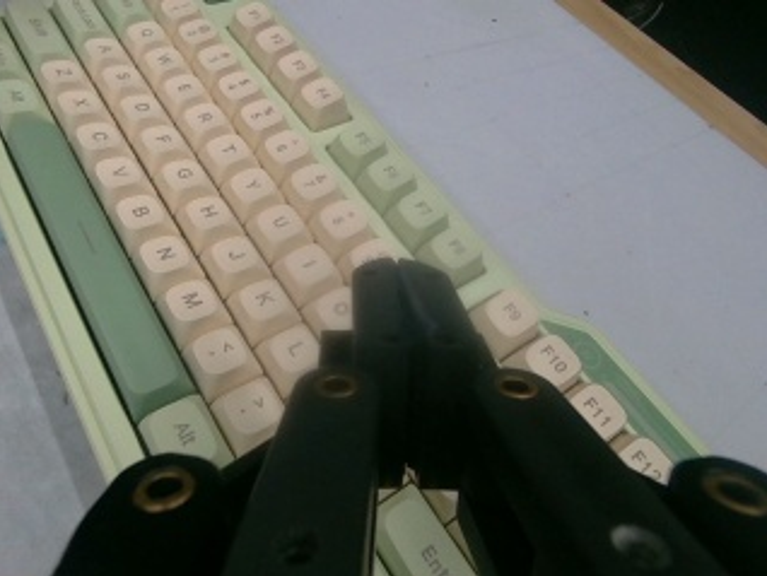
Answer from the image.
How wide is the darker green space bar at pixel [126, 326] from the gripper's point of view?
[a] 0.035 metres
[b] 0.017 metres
b
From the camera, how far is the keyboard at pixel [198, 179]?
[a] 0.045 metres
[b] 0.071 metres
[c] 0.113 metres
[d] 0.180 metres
d
